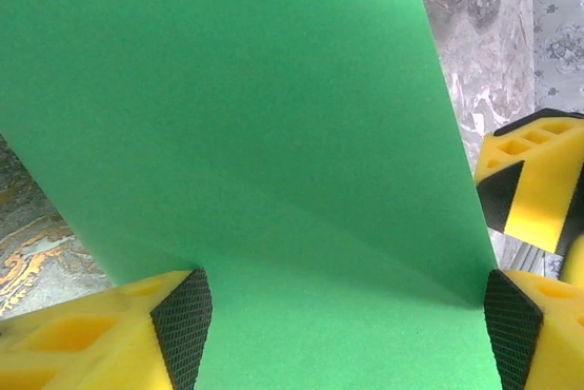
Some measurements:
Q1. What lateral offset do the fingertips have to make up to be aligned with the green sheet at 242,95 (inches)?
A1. Left by 0.8 in.

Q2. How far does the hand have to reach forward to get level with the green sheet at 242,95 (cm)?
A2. Around 0.6 cm.

